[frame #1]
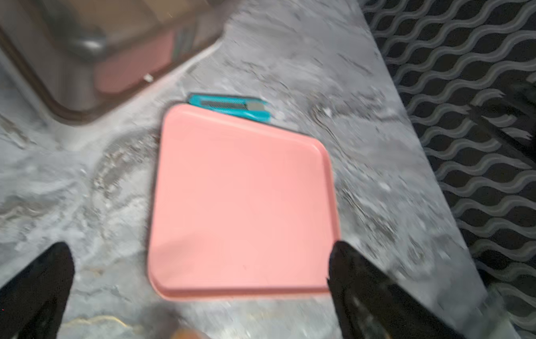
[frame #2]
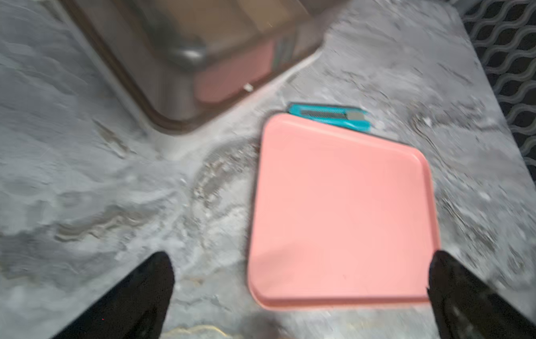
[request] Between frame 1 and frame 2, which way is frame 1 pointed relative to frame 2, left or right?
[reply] right
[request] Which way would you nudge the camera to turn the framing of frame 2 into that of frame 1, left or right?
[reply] right
